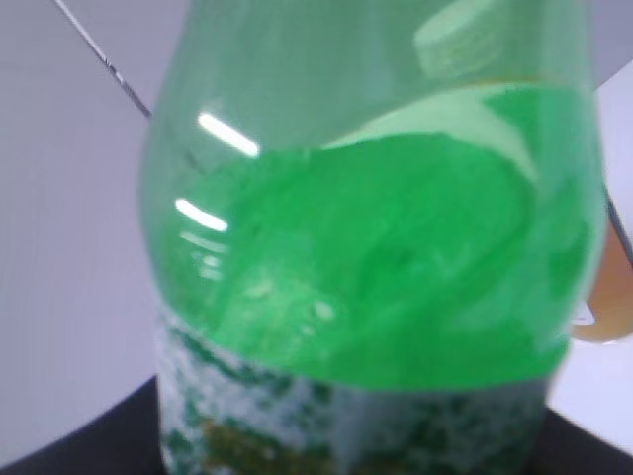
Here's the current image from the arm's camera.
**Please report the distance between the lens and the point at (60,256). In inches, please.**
About 13.2 inches

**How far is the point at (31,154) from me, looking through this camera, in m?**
About 0.318 metres

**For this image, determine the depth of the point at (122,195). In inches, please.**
About 13.3 inches

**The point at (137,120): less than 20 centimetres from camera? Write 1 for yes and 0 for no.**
0

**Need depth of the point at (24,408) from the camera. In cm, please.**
About 34.7 centimetres

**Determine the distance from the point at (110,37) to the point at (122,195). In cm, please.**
About 10.2 centimetres

